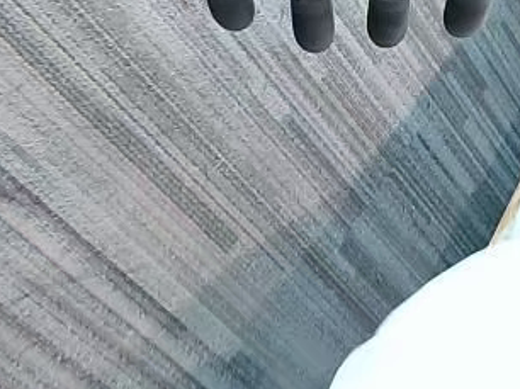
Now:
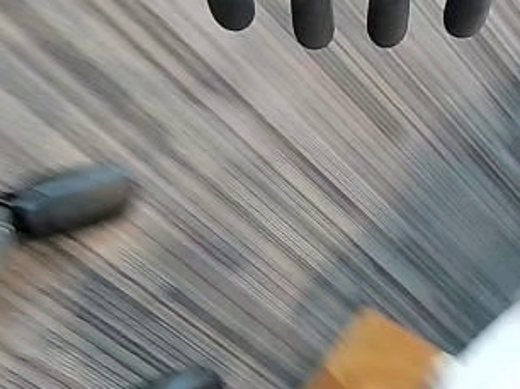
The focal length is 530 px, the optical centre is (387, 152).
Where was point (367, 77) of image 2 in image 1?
[195, 182]
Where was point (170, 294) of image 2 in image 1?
out of view
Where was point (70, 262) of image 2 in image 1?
out of view
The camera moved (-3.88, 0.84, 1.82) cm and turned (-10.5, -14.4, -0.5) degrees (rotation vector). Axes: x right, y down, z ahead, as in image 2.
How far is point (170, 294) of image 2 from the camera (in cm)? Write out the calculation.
Same point in image 1: out of view, so can't triangulate
Depth by eye ≈ 57.7 cm
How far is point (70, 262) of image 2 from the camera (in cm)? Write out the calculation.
Same point in image 1: out of view, so can't triangulate
Depth by eye ≈ 53.8 cm
